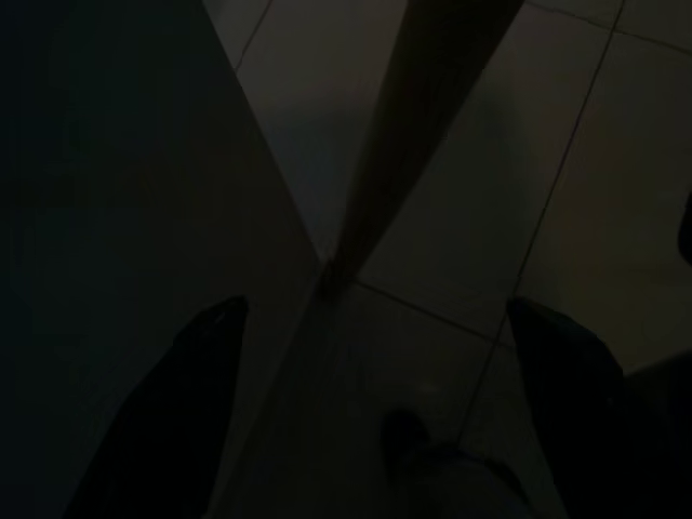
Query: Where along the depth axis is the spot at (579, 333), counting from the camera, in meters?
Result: 0.086m from the camera.
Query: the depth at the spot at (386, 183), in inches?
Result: Around 12.2in.
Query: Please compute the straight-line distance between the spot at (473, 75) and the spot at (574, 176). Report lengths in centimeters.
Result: Straight line: 59.9cm.
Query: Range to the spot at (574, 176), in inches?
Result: 28.4in from the camera.
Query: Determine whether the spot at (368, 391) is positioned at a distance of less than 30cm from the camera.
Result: No
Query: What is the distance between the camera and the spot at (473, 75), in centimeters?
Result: Roughly 21.2cm from the viewpoint.
